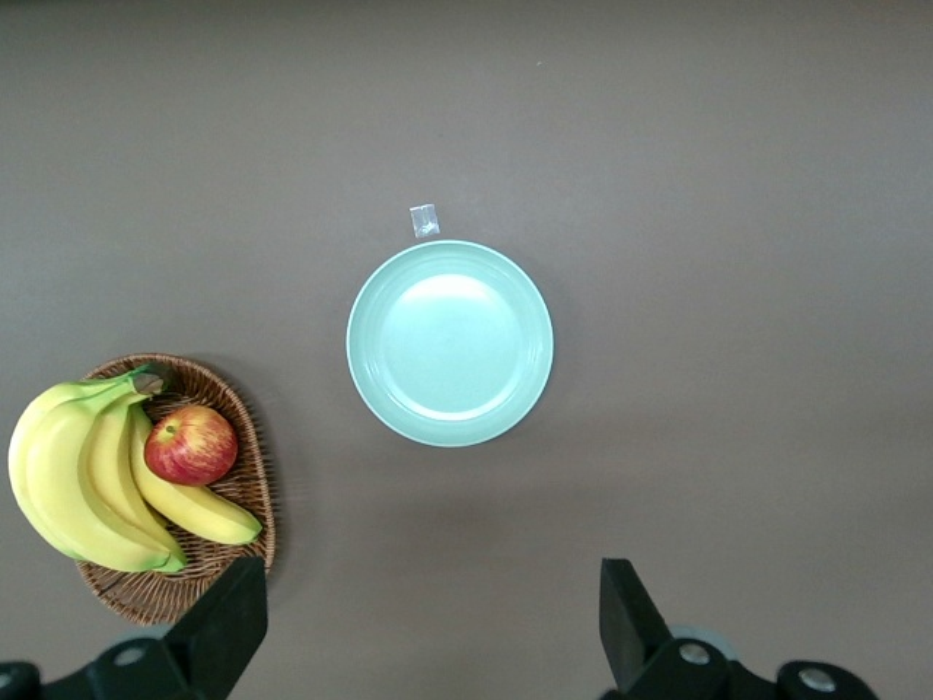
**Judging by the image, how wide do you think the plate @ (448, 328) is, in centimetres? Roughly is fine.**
About 20cm, judging by the image.

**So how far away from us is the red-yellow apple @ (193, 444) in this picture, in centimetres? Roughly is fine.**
The depth is 50cm.

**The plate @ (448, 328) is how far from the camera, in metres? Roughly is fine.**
Close to 0.56m.

